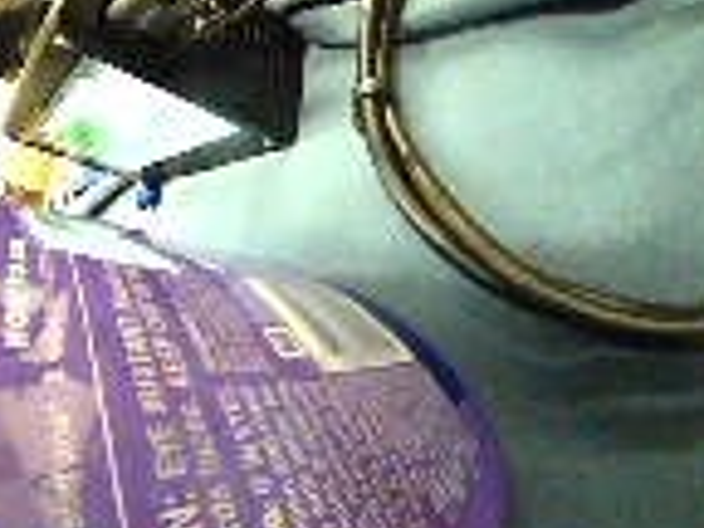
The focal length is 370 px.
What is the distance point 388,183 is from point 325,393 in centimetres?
5.5

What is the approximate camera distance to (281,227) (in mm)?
140

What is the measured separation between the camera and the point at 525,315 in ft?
0.278

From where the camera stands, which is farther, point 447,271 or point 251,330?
point 447,271

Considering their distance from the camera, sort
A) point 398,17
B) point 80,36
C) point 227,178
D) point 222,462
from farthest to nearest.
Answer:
point 227,178, point 398,17, point 80,36, point 222,462

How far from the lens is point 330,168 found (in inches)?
5.14

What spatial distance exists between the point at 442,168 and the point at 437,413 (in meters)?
0.062

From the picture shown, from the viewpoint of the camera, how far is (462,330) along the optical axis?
0.306 feet

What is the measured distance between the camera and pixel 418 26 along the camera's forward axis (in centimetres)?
10.7

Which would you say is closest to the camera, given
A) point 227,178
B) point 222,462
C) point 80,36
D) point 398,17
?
point 222,462

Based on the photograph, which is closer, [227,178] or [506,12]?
[506,12]

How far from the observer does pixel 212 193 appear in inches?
6.80

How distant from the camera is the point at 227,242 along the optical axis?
6.16 inches

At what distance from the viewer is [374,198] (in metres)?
0.117

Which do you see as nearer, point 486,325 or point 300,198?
point 486,325

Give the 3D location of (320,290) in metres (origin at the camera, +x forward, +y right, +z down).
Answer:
(0.086, -0.007, 0.006)

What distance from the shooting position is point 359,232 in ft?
0.387

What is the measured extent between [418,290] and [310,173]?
0.204 feet

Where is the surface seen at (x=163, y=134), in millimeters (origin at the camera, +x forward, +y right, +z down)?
(135, -77, -55)

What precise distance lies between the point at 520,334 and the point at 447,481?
0.124ft

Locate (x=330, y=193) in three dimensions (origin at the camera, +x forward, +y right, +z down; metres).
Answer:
(0.128, -0.007, -0.025)

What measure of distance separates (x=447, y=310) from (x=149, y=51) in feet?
0.379
